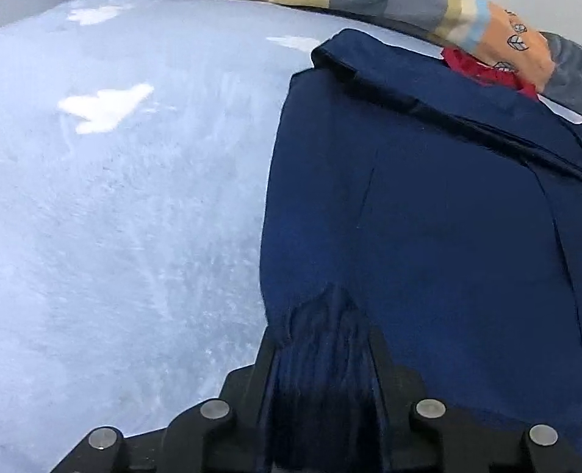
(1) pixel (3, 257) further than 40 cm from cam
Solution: No.
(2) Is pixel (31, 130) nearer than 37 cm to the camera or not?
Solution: Yes.
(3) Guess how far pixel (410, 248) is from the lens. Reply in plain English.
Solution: The camera is 19.8 cm from pixel (410, 248).
